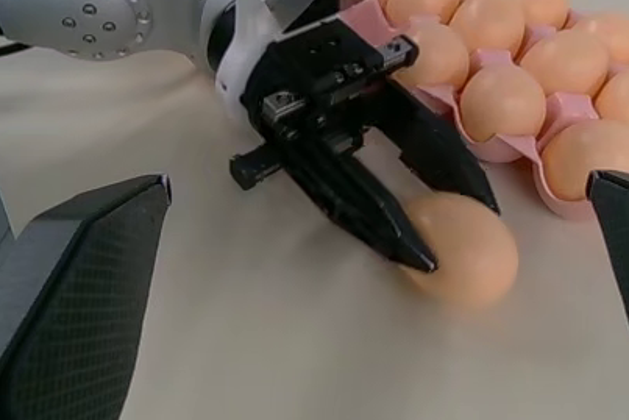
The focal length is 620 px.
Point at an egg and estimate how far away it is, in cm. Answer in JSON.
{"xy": [473, 245], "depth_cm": 21.9}
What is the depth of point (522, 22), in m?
0.342
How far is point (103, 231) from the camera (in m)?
0.076
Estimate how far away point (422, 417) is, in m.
0.203
